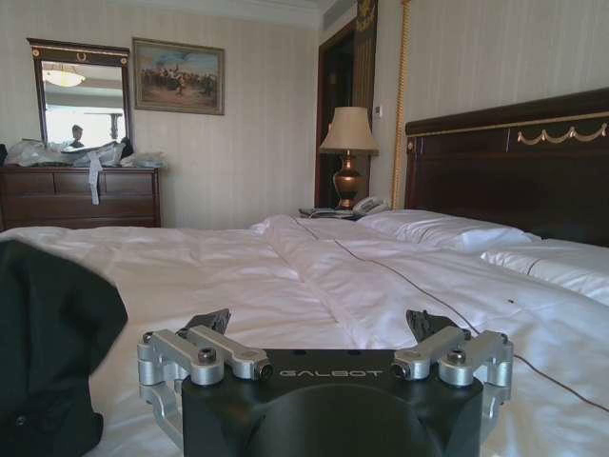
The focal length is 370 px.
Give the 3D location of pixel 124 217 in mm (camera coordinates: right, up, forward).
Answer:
(-1459, 117, 3083)

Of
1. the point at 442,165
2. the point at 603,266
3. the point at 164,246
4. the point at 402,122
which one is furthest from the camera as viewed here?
the point at 402,122

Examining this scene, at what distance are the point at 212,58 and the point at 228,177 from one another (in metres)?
1.133

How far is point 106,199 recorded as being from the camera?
3.018 meters

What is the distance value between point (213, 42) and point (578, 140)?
3.199 m

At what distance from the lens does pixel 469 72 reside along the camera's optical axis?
187.5 cm

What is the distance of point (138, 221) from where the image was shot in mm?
3122

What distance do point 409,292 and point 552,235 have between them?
3.322 ft

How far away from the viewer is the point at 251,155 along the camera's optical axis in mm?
3810

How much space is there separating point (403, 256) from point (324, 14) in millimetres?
3428

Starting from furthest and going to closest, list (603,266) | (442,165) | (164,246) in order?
1. (442,165)
2. (164,246)
3. (603,266)

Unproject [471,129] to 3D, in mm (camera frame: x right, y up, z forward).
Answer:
(836, 501, 1806)

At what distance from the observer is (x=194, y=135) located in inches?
142.00

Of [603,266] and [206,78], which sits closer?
[603,266]

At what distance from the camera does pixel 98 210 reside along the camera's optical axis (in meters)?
3.015

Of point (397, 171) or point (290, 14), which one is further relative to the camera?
point (290, 14)

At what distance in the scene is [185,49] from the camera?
3.434 metres

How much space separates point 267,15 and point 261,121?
100.9cm

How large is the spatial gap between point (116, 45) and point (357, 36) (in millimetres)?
2107

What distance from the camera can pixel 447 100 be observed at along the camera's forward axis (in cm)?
203.6

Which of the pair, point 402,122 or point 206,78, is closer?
point 402,122

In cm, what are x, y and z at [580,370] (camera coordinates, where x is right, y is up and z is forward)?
(37.4, -18.5, 49.1)

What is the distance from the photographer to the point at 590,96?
1.280m
